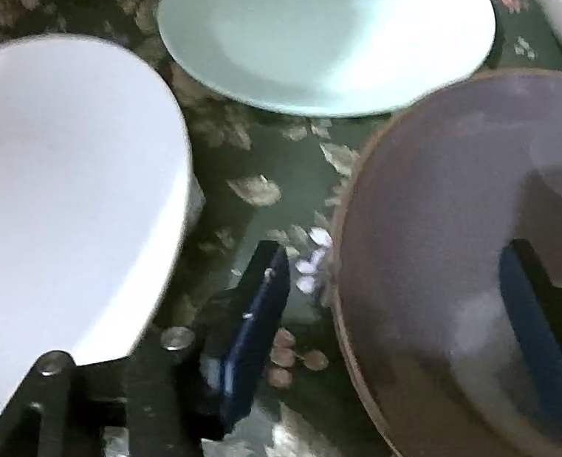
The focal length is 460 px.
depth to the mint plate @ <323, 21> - 23 centimetres
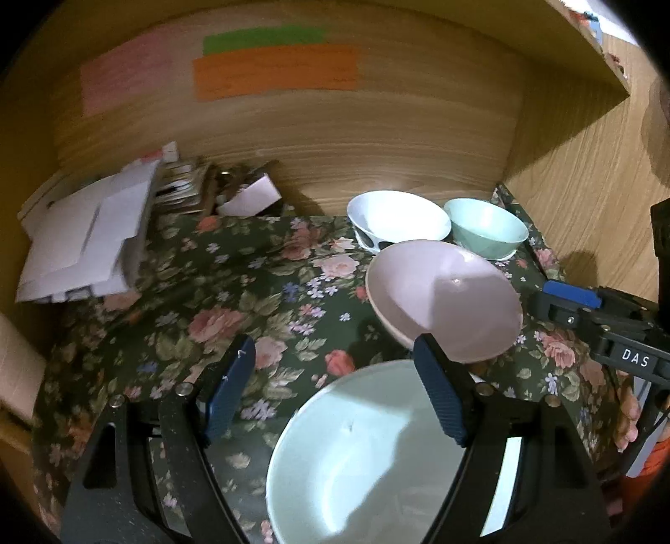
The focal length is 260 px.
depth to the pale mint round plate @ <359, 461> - 15 centimetres
